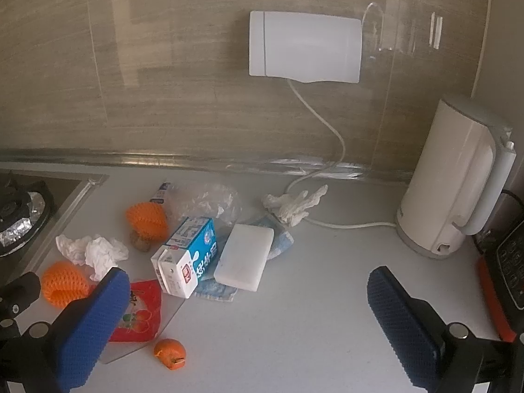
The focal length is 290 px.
How far into the scene is the white foam block, counting from the camera in metres?
Seen from the camera, the white foam block lies at a depth of 0.380 m.
How wide is the white foam block, so I know how far to open the claw in metres?
The width of the white foam block is 0.061 m.
How far does the white kettle lie from the point of view of this shot in metres?
Measured from the camera, the white kettle is 0.317 m away.
